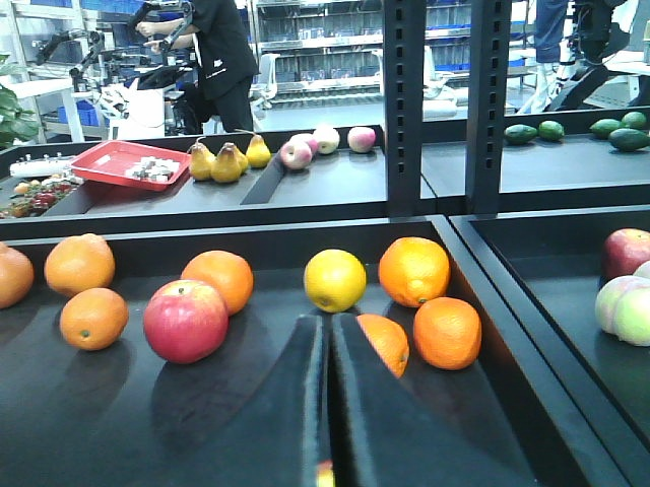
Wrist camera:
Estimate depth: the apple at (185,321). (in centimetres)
56.3 centimetres
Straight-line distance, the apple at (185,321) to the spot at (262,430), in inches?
20.4 inches
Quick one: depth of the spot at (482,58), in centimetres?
72.1 centimetres
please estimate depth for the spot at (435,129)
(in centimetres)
150.0 centimetres
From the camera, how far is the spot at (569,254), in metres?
0.787 metres
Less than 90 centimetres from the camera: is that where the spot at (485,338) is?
yes
